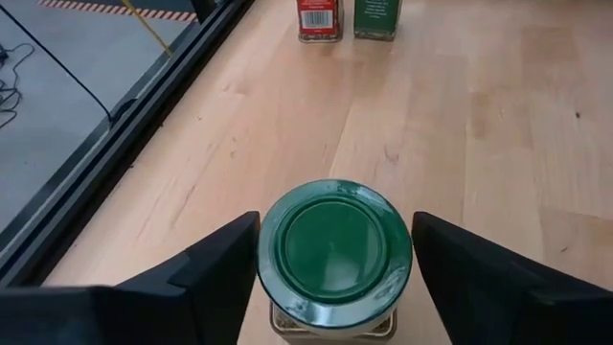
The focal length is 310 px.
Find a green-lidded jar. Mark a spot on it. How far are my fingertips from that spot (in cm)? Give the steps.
Where the fingertips would meet: at (337, 229), depth ≈ 11.0 cm
Green-lidded jar: at (335, 254), depth ≈ 8.3 cm
Forward = object depth − fingertip depth = 8.3 − 11.0 = -2.7 cm
Right of the fingertips ≈ -0.3 cm
Down from the fingertips ≈ 0.2 cm
Distance = √(forward² + right² + down²) = √((-2.7)² + (-0.3)² + 0.2²) = 2.7 cm
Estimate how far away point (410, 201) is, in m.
0.21
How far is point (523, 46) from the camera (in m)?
0.29
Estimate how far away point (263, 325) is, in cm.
17.3
